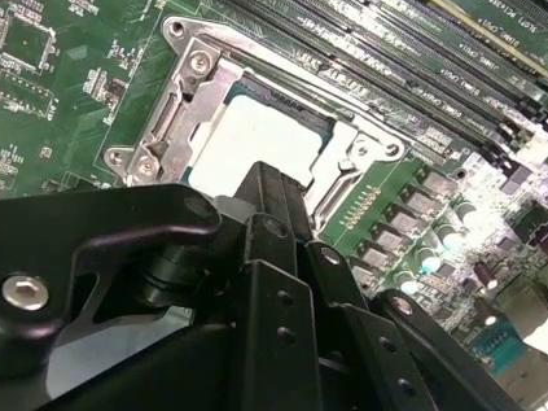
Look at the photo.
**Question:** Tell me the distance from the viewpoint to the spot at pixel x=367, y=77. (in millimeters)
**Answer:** 192

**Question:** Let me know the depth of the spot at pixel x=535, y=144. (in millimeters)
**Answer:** 193

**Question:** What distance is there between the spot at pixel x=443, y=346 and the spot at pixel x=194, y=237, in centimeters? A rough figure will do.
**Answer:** 6

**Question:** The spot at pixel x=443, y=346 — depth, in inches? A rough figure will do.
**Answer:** 4

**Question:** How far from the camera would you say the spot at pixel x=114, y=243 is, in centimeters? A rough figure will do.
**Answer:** 9

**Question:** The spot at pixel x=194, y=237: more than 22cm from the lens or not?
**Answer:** nope

